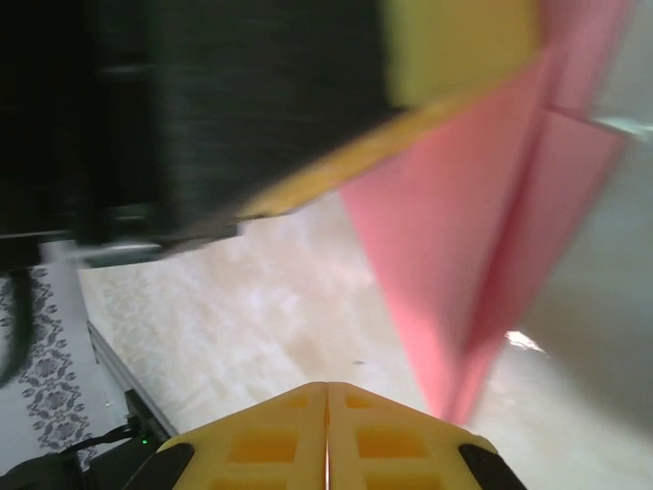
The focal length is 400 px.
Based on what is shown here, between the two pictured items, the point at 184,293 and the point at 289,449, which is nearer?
the point at 289,449

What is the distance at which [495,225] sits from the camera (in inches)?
3.69

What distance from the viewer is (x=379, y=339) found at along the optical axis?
0.436 ft

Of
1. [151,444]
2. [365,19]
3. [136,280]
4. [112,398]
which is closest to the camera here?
[365,19]

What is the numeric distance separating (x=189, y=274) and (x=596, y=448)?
0.216 meters

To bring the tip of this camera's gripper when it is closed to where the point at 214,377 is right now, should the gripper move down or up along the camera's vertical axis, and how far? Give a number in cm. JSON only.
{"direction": "down", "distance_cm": 4.6}

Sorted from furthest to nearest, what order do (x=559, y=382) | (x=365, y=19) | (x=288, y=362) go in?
(x=288, y=362), (x=559, y=382), (x=365, y=19)

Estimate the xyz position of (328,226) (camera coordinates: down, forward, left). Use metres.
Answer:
(-0.008, 0.139, 0.000)

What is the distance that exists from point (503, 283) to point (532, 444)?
0.042 m

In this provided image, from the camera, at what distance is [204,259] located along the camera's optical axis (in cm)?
22.3

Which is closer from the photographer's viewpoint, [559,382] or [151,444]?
[559,382]

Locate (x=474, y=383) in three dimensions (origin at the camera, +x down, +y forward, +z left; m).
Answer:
(0.036, 0.108, -0.040)

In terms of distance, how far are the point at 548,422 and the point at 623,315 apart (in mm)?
33

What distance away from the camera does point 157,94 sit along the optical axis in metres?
0.048

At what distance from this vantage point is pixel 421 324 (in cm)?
11.7

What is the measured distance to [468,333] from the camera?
10.6 cm

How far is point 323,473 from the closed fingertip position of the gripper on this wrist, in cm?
3.4

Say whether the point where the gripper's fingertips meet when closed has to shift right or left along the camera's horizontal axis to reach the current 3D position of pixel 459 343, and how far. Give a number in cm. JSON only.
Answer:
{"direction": "right", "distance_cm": 3.6}

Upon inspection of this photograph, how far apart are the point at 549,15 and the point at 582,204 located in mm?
37

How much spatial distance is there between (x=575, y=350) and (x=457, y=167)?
0.160 feet

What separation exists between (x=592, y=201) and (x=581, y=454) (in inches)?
2.29

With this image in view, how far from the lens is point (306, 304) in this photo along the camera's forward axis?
160 mm

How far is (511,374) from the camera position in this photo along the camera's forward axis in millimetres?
100

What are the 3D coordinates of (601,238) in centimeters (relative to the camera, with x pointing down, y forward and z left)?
(-0.2, 7.8, -5.4)

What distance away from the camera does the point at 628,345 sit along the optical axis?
0.079 metres

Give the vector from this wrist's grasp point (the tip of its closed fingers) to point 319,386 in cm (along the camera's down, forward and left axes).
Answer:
(-0.6, -0.8, 0.2)

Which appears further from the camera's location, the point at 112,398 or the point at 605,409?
the point at 112,398
